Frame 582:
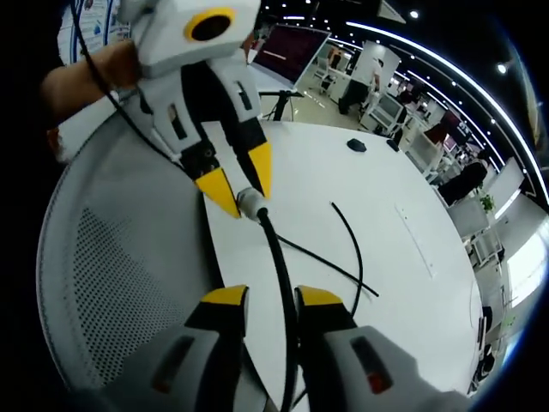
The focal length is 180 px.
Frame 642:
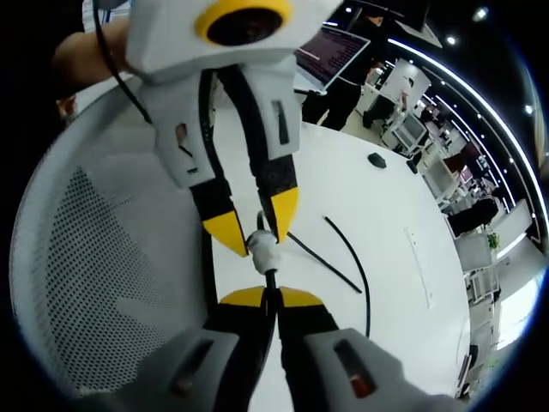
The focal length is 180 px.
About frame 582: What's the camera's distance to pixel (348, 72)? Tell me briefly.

It's roughly 368.6 centimeters from the lens.

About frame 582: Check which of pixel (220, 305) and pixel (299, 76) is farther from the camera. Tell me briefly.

Pixel (299, 76).

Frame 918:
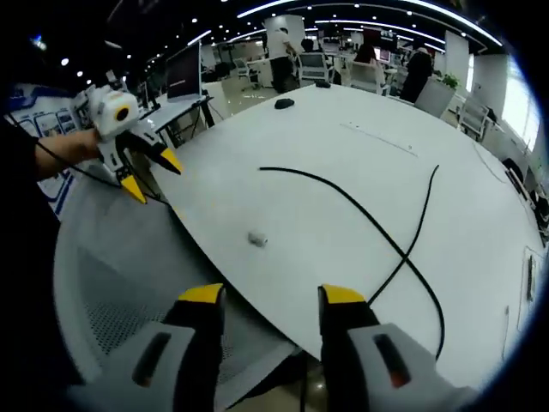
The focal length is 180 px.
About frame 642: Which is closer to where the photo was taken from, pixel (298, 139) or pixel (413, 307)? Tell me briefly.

It looks like pixel (298, 139) is nearer.

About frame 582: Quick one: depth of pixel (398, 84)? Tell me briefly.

Roughly 372.8 centimeters from the viewpoint.

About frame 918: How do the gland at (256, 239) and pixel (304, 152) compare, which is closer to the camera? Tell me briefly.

Going with the gland at (256, 239).

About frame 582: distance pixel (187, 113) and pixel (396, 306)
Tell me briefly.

Somewhere around 49.9 centimeters.

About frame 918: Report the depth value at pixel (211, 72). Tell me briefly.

It's about 397.4 centimeters away.

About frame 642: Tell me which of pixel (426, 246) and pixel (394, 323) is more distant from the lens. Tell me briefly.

Pixel (426, 246) sits farther back.

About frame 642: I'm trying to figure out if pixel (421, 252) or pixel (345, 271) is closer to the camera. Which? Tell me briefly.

Pixel (345, 271) is closest.

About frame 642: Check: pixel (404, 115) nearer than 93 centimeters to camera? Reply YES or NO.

NO.

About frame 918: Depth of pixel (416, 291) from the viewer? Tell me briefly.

19.8 centimeters or so.

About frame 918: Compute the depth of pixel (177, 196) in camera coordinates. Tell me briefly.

Maybe 42.8 centimeters.

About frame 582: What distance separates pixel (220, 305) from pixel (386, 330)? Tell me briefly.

Roughly 39.1 centimeters in a straight line.

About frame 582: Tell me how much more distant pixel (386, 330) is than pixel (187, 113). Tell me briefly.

Estimated 17.0 centimeters.

